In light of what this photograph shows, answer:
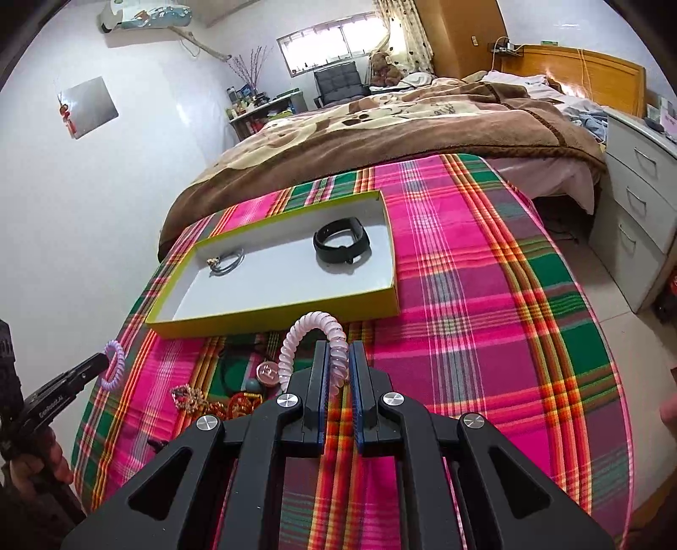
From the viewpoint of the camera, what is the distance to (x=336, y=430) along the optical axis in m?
0.148

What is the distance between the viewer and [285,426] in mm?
68

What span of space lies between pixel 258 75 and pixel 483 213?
10.230 feet

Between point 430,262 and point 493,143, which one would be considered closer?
point 430,262

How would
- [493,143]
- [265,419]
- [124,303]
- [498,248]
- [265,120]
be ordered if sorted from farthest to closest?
[265,120]
[124,303]
[493,143]
[498,248]
[265,419]

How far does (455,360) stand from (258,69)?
3.255 m

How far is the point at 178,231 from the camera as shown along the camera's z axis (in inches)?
32.44

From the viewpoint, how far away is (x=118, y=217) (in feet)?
3.648

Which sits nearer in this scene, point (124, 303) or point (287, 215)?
point (287, 215)

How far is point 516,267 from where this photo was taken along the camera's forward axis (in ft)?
0.605

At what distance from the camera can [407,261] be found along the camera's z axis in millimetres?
232

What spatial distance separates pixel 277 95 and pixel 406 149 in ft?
8.393

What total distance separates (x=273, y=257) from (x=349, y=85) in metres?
2.694

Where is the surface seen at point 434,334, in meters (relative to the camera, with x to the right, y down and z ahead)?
(0.070, 0.036, 0.174)

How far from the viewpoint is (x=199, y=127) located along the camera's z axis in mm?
1779

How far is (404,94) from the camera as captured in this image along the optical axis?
43.46 inches

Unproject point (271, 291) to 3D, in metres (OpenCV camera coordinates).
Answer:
(-0.066, 0.008, 0.259)
